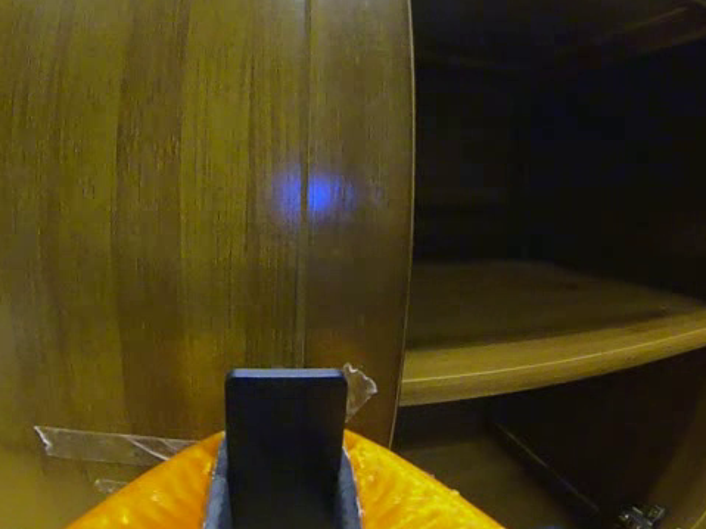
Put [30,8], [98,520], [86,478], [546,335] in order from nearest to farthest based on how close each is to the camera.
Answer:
[98,520] < [30,8] < [86,478] < [546,335]

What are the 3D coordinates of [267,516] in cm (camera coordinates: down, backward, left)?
(8.4, -11.8, 2.2)

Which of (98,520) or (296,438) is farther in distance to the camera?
(296,438)

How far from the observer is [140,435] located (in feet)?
0.456

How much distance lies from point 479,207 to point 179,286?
42.9cm

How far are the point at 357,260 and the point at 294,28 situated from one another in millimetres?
83

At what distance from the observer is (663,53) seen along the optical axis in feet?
0.889

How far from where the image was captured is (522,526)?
375mm

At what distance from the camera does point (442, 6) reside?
0.259m

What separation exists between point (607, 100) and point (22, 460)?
481mm

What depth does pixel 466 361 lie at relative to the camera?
180 millimetres

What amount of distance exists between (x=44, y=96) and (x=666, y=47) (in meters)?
0.390

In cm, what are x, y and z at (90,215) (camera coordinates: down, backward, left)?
(-1.5, -12.2, 7.6)

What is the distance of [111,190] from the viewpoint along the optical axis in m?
0.122

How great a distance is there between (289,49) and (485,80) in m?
0.426

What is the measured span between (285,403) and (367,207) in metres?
0.068

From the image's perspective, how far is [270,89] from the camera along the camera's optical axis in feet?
0.419

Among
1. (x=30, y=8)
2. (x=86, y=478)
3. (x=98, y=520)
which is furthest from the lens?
(x=86, y=478)

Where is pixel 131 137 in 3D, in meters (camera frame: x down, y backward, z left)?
(-0.041, -0.121, 0.063)

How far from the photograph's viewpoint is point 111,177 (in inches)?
4.79

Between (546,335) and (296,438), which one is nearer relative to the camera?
(296,438)

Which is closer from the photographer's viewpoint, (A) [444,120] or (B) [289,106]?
(B) [289,106]

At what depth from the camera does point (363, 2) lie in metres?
0.128
